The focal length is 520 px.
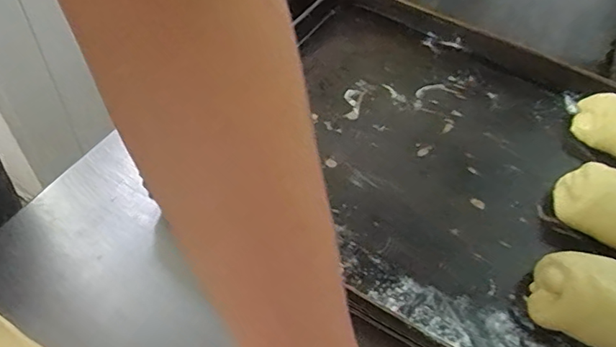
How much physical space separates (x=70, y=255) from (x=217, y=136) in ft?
1.056

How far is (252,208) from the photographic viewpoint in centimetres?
23.3

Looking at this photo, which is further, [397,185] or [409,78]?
[409,78]

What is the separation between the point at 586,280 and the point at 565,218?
10.1cm

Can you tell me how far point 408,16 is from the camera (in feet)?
2.264

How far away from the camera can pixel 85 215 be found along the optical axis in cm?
50.7

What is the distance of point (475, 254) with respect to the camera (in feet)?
1.545

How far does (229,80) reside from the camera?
0.745 ft

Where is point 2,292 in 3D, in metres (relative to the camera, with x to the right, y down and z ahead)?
(-0.265, 0.103, 0.453)

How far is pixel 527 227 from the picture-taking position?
49.9 centimetres

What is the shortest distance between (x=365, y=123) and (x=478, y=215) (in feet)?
0.506

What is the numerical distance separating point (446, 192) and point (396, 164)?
0.058m

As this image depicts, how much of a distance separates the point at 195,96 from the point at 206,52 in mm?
19

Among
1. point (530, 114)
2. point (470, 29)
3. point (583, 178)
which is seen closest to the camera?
point (583, 178)

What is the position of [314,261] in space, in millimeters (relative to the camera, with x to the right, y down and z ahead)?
(3, 40, 239)

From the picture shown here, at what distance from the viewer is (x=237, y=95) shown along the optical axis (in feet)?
0.752

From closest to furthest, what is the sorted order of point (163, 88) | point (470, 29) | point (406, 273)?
1. point (163, 88)
2. point (406, 273)
3. point (470, 29)

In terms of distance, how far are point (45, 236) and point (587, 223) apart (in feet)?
1.671

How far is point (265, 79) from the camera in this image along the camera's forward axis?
0.234 m

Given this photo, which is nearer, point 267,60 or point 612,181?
point 267,60

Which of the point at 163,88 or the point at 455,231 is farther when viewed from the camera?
the point at 455,231

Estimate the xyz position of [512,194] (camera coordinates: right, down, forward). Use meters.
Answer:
(0.206, 0.021, 0.525)

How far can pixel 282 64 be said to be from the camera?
9.32 inches
